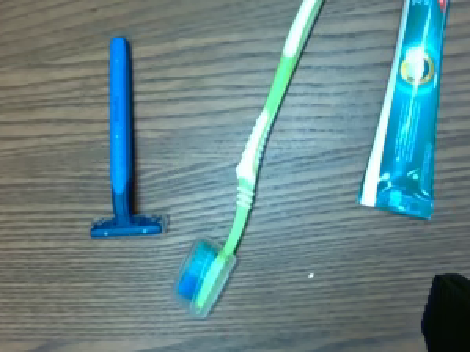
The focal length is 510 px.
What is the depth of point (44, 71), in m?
0.316
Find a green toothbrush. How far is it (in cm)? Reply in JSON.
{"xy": [208, 266], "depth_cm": 25.8}
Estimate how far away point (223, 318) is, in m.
0.262
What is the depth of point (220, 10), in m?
0.294
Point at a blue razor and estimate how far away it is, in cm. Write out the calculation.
Location: (128, 223)
Opposite edges: (128, 44), (128, 234)
Apparent size = 234 - 44 = 190 px
Real size ≈ 10.8 cm
Distance = focal length × real size / apparent size = 510 × 10.8 / 190 = 29.0 cm
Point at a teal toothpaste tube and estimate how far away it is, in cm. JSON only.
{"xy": [396, 184], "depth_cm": 24.3}
